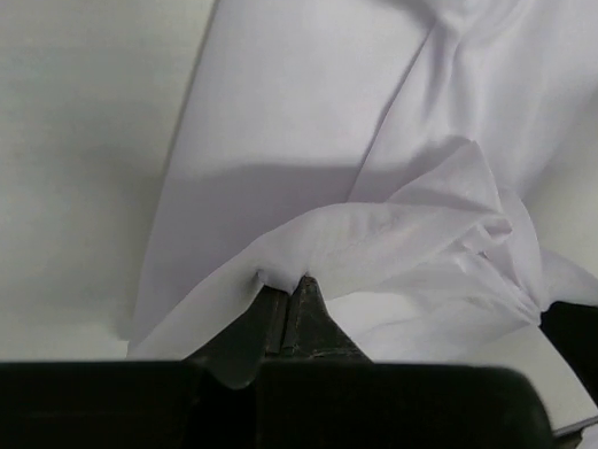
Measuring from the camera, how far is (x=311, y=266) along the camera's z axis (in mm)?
151

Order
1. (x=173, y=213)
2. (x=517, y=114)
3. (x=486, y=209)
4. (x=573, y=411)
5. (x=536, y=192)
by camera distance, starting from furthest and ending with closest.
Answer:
(x=573, y=411) > (x=536, y=192) > (x=517, y=114) > (x=173, y=213) > (x=486, y=209)

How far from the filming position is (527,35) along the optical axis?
0.220m

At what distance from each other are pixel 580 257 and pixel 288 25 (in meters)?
0.299

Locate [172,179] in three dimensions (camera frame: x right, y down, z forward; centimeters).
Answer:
(-5.4, -1.9, 19.5)

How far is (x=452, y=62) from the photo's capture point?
209 mm

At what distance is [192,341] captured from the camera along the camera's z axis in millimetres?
171

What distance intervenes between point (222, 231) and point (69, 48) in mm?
97

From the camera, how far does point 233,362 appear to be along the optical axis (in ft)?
0.258

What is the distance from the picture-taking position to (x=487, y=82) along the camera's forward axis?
0.224m

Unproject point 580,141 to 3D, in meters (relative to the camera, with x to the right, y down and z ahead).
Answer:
(0.175, -0.051, 0.275)

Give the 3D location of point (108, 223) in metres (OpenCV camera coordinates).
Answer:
(-0.082, 0.000, 0.195)

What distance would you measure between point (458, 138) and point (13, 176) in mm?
202

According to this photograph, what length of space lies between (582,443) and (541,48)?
60.0 cm

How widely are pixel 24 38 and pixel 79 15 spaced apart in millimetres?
19

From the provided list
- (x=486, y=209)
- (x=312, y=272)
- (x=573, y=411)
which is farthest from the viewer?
(x=573, y=411)

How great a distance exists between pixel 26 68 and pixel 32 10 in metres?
0.019

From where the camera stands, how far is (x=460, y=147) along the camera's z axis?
0.745 ft

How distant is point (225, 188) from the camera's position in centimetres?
20.6

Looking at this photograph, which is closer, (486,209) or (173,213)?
(486,209)

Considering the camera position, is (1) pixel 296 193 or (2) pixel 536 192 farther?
(2) pixel 536 192

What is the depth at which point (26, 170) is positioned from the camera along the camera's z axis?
17.3cm

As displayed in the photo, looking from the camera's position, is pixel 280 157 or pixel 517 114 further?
pixel 517 114
